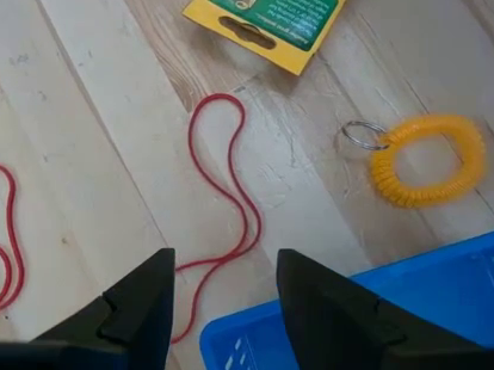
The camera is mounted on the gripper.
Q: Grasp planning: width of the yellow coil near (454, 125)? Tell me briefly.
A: About 0.054 meters across.
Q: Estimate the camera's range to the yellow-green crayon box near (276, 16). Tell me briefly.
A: 0.202 meters from the camera.
